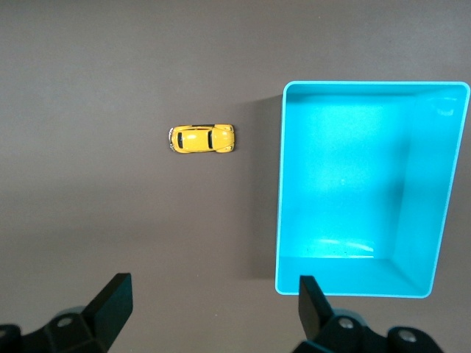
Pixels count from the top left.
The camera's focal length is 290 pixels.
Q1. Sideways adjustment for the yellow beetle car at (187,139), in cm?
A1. left: 6.8 cm

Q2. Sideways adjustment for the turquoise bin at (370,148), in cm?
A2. right: 24.3 cm

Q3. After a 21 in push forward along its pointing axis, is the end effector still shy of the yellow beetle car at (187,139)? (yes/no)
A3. no

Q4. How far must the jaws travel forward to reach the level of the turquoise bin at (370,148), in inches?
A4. ~13.1 in

